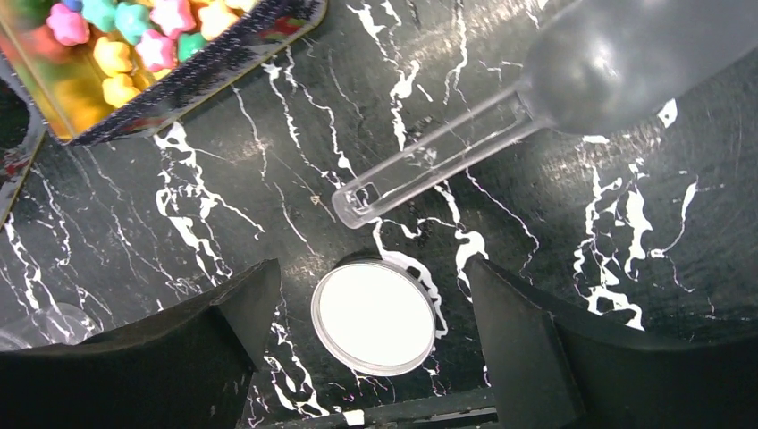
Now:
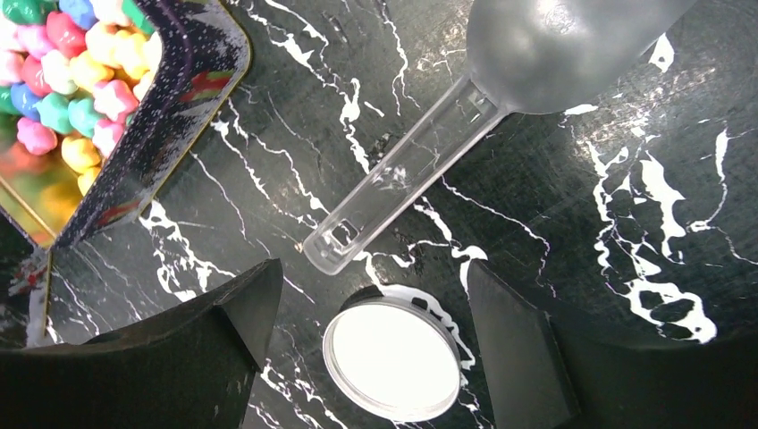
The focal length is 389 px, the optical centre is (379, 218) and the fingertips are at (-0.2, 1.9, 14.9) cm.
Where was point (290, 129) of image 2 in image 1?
[341, 89]
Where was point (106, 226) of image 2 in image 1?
[115, 137]
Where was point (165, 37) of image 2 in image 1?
out of view
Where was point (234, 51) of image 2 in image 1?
[314, 5]
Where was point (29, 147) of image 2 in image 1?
[59, 35]
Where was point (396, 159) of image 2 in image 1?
[431, 142]
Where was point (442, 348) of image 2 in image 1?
[424, 316]
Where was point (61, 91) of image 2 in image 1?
out of view
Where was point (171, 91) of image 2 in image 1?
[256, 25]
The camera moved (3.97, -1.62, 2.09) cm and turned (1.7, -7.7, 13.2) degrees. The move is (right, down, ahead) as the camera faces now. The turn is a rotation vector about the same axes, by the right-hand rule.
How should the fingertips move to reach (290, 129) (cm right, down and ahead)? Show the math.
In image 1: (341, 89)
Lens distortion: small
With the camera's turn undone = (341, 89) rotated by (-1.7, 7.7, -13.2) degrees = (366, 109)
Disparity in x = 366 - 290 = 76 px
Pixels from centre = 366 - 379 = -13 px
Depth = (focal length · move right - pixels from centre · move ahead) / disparity = (389 · 3.97 - (-13) · 2.09) / 76 = (1544.33 - (-27.17)) / 76 = 1571.5 / 76 = 20.7 cm
Right of the camera = (x - centre x) · depth / focal length = (290 - 379) · 20.7 / 389 = -4.7 cm
Down from the camera = (y - centre y) · depth / focal length = (129 - 218) · 20.7 / 389 = -4.7 cm
Offset = (right, down, depth) - fingertips = (-4.7, -4.7, 20.7) - (-0.2, 1.9, 14.9) = (-4.5, -6.6, 5.8) cm
Between the fingers? no
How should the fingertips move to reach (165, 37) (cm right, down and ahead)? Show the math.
In image 1: out of view, so can't triangulate
Depth ≈ 15.0 cm
Right of the camera ≈ -8.4 cm
Down from the camera ≈ -7.1 cm
Offset = (right, down, depth) - fingertips = (-8.4, -7.1, 15.0) - (-0.2, 1.9, 14.9) = (-8.2, -9.0, 0.1) cm
Between the fingers? no
